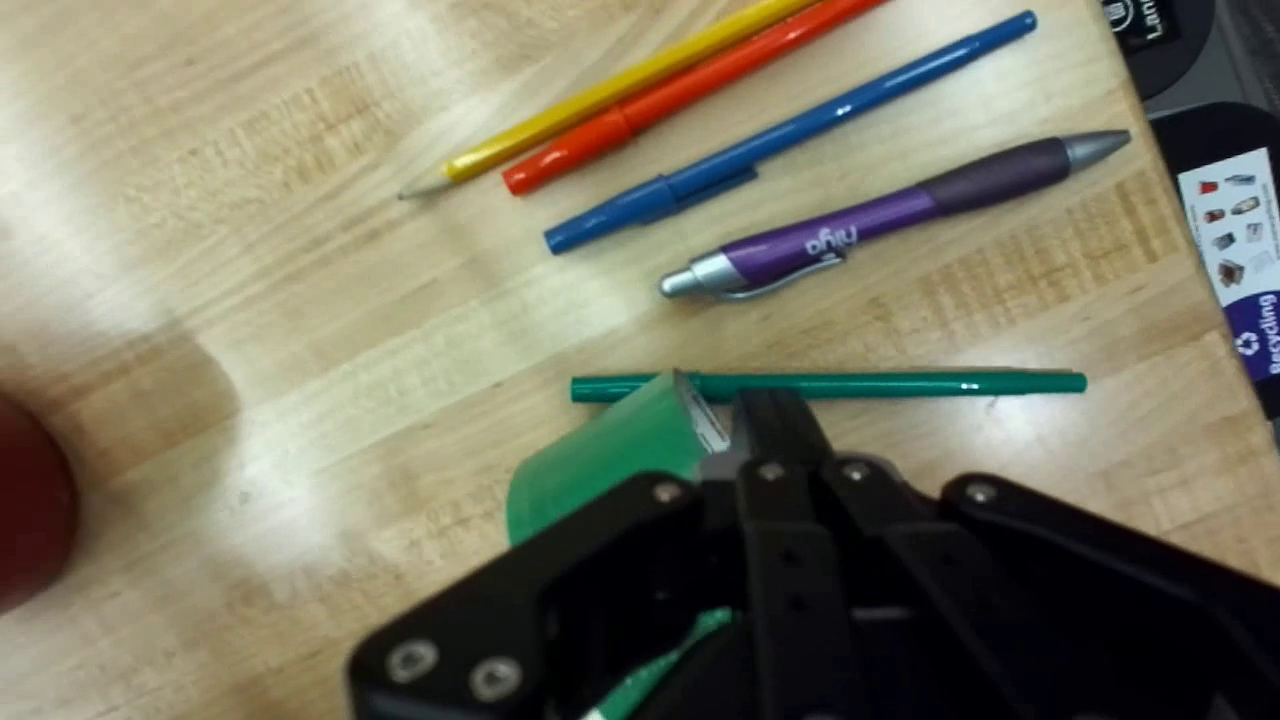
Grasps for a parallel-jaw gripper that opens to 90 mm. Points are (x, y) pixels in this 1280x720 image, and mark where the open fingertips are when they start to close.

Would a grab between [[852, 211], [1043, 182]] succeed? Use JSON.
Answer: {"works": false, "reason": "too_narrow"}

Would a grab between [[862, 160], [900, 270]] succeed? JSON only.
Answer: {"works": true}

